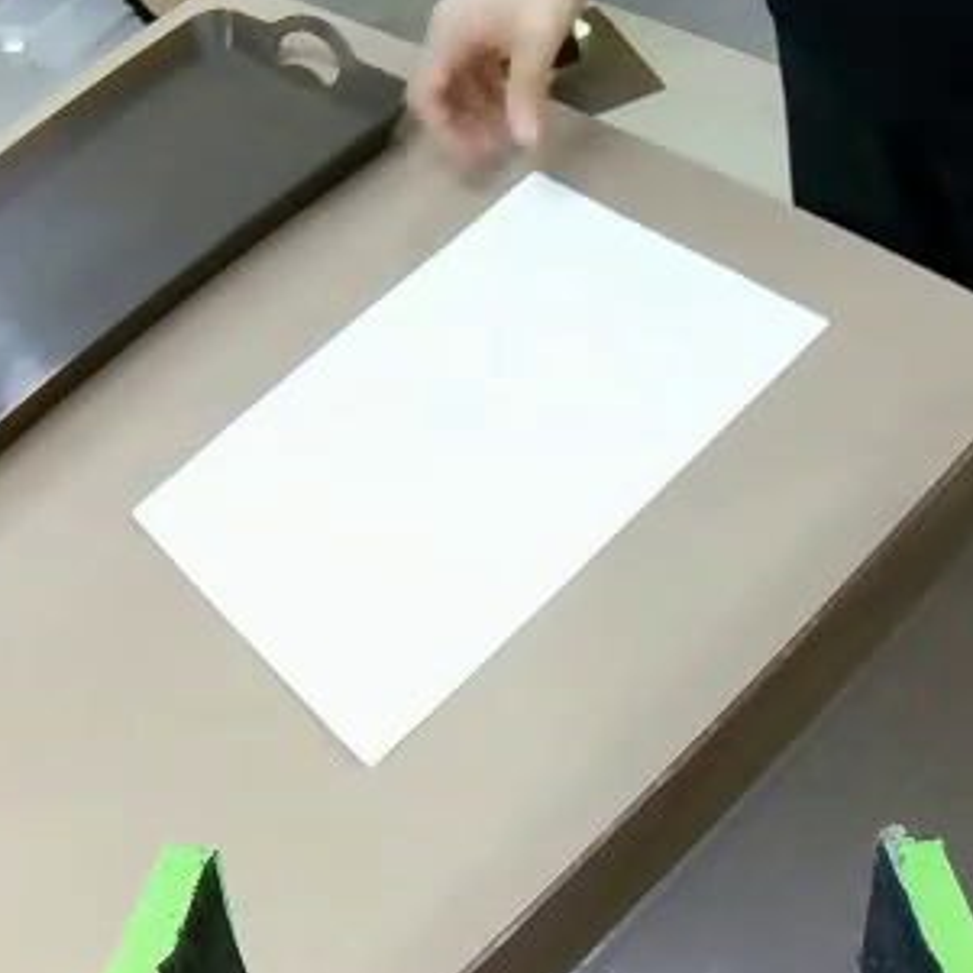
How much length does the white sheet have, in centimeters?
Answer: 29.3 cm
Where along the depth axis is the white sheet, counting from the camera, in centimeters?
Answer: 54.9 cm
